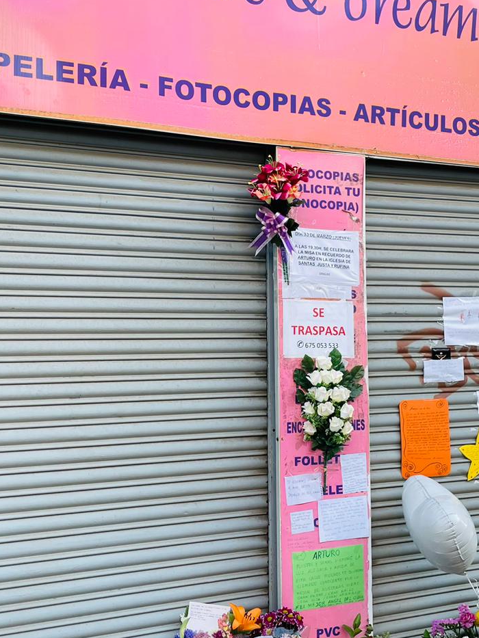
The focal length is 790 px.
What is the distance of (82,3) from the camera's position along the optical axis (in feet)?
12.8

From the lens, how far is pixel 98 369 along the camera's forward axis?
160 inches

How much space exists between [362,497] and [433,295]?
4.42 feet

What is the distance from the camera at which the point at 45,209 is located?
3989 mm

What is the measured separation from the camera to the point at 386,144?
183 inches

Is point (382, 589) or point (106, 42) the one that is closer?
point (106, 42)

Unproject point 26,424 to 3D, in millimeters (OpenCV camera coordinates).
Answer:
(-1042, 520, 3903)

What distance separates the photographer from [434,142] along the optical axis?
15.8 ft

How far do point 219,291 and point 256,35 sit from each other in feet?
4.63

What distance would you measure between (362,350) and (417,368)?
1.68 ft

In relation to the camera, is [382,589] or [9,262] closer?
[9,262]

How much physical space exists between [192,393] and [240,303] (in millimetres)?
572

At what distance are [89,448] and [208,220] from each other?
1375 millimetres

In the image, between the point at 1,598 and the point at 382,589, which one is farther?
the point at 382,589

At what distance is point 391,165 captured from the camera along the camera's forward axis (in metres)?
4.81

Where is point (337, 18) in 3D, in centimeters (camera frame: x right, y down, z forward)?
(57, -172, 455)

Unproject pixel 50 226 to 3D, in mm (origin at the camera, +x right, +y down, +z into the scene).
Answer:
(-940, -460, 3989)

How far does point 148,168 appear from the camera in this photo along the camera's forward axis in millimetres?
4212

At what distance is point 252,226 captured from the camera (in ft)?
14.6

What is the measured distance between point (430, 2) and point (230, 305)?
2272 mm

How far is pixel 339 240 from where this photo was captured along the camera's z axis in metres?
4.54
